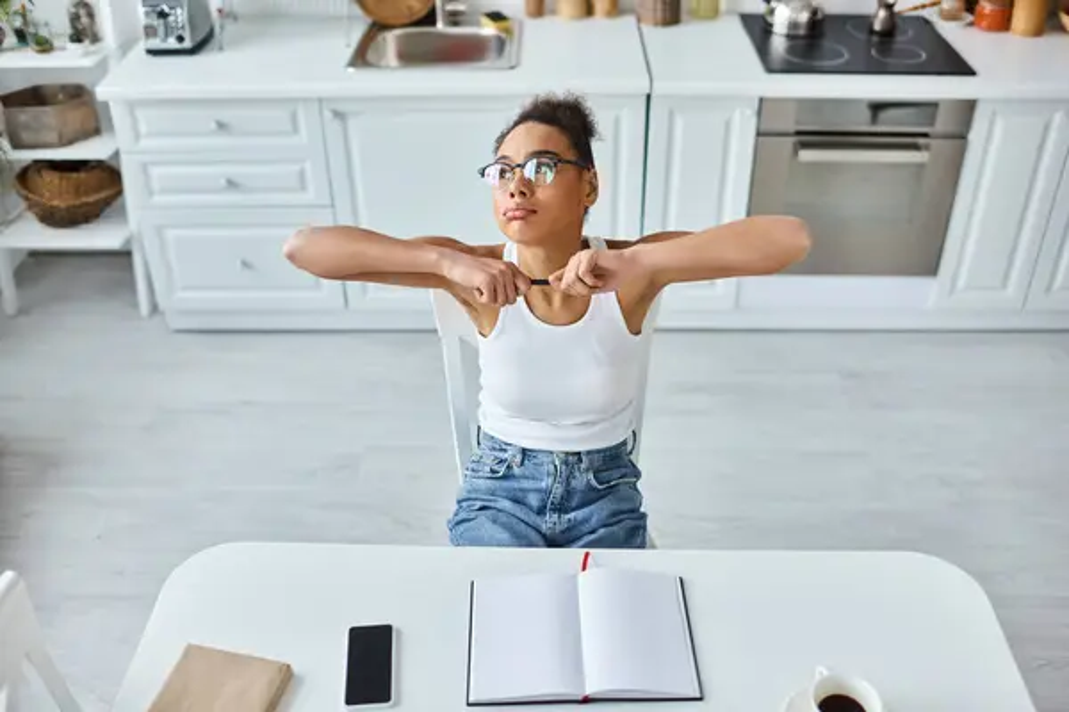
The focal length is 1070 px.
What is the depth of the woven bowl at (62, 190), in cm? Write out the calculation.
Opposite edges: (16, 190), (122, 190)
Real size: about 31.1 cm
Size in the image = 122 - 16 = 106 px
Distance = focal length * real size / size in the image = 1070 * 31.1 / 106 = 313.9 cm
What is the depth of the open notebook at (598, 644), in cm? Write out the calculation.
Opposite edges: (469, 638), (691, 632)
Real size: about 27.1 cm
Size in the image = sqrt((691 - 469)^2 + (638 - 632)^2) = 222 px
Distance = focal length * real size / size in the image = 1070 * 27.1 / 222 = 130.6 cm
